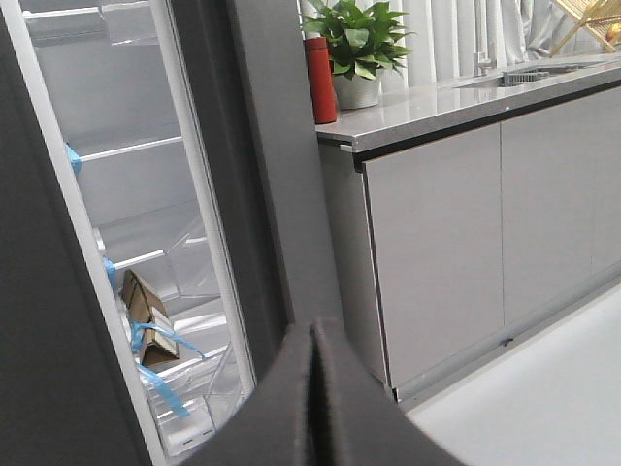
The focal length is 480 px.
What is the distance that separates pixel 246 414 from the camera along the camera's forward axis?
0.248ft

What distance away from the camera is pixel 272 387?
8.3 centimetres

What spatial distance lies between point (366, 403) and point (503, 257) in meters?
1.623

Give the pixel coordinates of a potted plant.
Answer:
(358, 44)

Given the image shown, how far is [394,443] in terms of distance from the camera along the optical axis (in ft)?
0.216

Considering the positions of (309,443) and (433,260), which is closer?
(309,443)

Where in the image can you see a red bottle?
[320, 79]

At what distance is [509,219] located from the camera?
1.532 metres

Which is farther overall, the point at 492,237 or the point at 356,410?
the point at 492,237

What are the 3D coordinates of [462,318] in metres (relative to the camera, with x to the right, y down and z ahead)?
(0.493, 0.309, 1.527)

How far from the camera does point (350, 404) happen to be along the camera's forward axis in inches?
3.03

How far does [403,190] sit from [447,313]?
44.8 centimetres

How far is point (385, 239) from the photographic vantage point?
4.273ft

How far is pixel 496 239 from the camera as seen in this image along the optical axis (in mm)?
1529

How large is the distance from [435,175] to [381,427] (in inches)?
52.33

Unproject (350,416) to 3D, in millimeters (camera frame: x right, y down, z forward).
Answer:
(7, 30, 73)

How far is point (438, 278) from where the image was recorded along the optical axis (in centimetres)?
143.2
